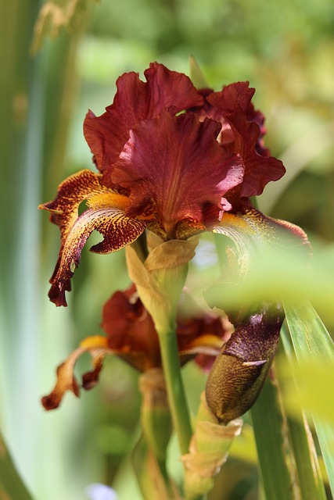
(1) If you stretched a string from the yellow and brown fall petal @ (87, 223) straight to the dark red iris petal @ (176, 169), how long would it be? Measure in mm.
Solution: 41 mm
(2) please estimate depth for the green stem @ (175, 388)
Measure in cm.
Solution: 41.9 cm
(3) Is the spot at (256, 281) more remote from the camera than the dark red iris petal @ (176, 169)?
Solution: no
